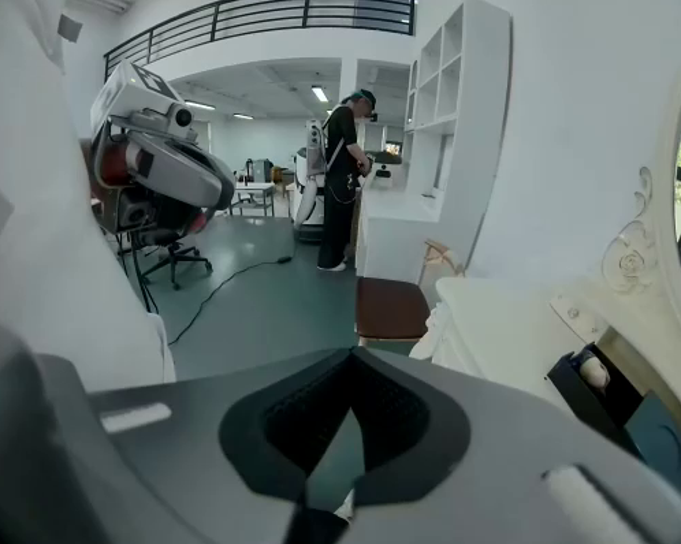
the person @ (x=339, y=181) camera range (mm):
1481
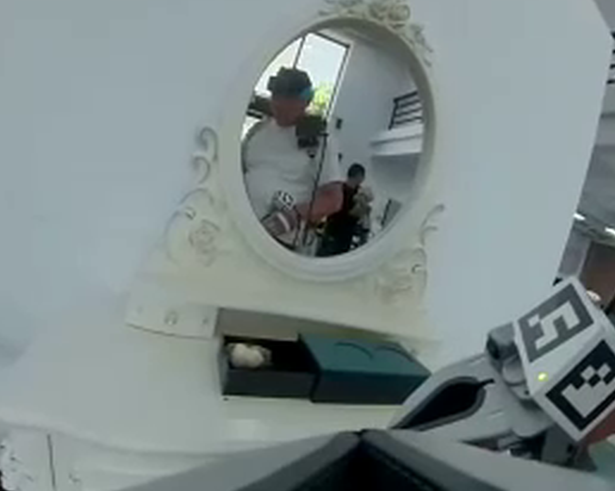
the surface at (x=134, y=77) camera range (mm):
720
